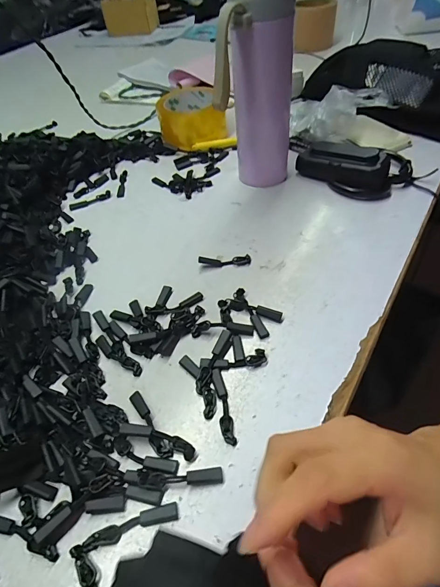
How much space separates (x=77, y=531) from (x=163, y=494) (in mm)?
57

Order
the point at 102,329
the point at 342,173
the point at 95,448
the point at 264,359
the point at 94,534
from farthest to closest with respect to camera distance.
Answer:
the point at 342,173
the point at 102,329
the point at 264,359
the point at 95,448
the point at 94,534

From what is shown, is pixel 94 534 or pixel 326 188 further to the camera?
pixel 326 188

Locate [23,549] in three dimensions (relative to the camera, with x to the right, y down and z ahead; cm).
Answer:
(-12.2, 15.9, 21.5)

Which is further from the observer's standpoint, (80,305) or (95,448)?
(80,305)

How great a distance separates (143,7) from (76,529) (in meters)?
1.189

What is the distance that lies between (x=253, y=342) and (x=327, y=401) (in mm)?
76

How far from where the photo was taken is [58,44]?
3.497 feet

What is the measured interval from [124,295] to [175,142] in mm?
286

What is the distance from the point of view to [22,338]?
0.307 metres

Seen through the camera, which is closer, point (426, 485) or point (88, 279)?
point (426, 485)

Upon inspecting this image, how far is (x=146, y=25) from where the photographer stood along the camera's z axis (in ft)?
3.239

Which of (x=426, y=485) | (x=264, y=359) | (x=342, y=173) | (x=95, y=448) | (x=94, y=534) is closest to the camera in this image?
(x=426, y=485)

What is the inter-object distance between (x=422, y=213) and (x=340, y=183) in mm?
97

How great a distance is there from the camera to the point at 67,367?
286 mm

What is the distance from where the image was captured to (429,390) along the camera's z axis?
686 mm

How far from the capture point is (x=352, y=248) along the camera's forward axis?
358mm

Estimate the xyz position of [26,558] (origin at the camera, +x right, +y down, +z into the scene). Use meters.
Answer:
(-0.119, 0.163, 0.213)

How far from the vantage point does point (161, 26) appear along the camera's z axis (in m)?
1.023

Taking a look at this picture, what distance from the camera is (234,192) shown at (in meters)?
0.447

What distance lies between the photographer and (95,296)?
34.9 centimetres

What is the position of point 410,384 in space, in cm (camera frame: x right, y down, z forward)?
(38.2, 18.3, 69.5)

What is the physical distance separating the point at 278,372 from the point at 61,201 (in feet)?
1.199
